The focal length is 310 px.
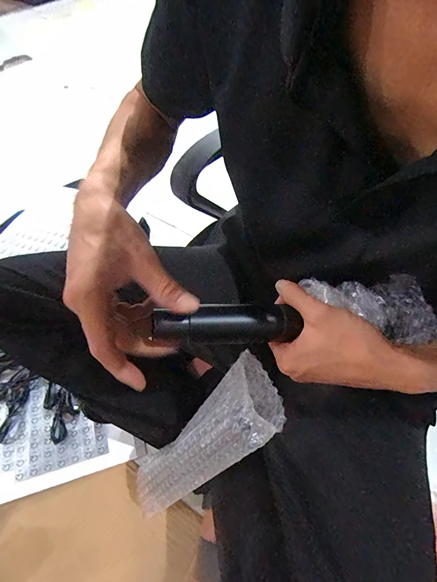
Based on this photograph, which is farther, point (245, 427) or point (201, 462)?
point (201, 462)

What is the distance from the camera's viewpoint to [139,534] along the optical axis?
0.447 metres

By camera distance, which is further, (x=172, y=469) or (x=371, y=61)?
(x=172, y=469)

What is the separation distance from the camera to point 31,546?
426 millimetres

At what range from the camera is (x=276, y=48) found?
0.304 metres

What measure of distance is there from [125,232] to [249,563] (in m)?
0.355

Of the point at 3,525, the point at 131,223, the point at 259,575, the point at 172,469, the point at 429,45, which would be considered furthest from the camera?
the point at 3,525

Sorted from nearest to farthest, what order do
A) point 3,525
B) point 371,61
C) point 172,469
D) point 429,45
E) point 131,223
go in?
point 429,45
point 371,61
point 131,223
point 172,469
point 3,525

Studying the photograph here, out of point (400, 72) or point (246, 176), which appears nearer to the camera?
point (400, 72)

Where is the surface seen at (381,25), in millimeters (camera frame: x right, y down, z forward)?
(91, -149, 171)

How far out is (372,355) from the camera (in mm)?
234

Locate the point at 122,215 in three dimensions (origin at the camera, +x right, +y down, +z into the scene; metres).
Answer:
(-0.076, -0.060, 0.242)

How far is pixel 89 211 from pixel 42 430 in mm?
440

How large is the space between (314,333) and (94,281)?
0.576 feet

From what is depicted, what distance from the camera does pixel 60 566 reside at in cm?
42.2

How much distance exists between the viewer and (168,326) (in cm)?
24.5

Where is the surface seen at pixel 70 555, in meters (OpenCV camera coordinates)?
(-0.208, 0.374, 0.431)

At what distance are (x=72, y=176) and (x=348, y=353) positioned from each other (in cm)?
221.9

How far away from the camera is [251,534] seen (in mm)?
339

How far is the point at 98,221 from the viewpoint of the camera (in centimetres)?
23.0

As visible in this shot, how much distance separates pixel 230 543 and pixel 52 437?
0.315 meters

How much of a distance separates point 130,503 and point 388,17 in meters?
0.604

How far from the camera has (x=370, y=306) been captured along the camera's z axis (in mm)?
280
